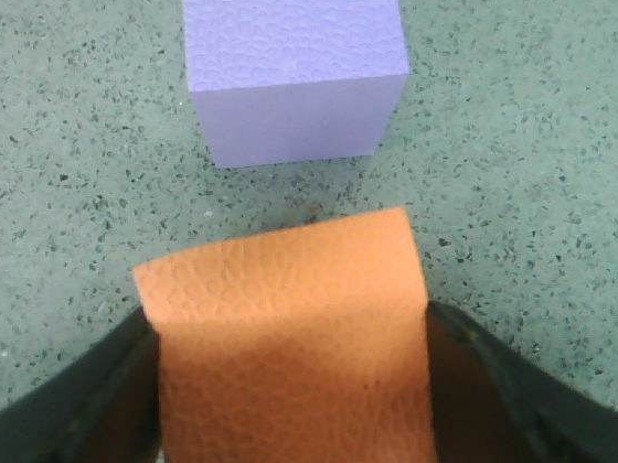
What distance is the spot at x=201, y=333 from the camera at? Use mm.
I'd say 104 millimetres.
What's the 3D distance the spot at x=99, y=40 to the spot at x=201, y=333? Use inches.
Somewhere around 6.1 inches.
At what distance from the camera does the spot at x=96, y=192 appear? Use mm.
It's 195 millimetres away.
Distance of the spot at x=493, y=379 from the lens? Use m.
Somewhere near 0.085 metres.
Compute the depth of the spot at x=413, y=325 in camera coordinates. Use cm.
I'd estimate 11.1 centimetres.
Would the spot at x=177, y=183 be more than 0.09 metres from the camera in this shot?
yep
